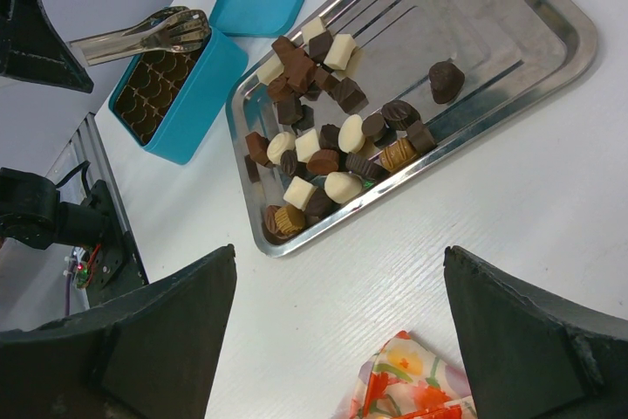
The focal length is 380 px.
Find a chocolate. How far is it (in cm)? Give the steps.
Location: (446, 74)
Edge pixels: (443, 61), (451, 99)
Size in the image = sqrt((451 - 443)**2 + (99 - 61)**2) = 39 px
Physical size ~ 3.3 cm
Distance = focal length * physical size / size in the image = 380 * 3.3 / 39 = 32.2 cm
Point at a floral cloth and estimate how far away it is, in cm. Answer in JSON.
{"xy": [410, 388], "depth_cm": 27.2}
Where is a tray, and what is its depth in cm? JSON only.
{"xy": [520, 43], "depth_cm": 31.0}
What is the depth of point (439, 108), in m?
0.34
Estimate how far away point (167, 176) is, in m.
0.55
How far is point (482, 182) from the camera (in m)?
0.30
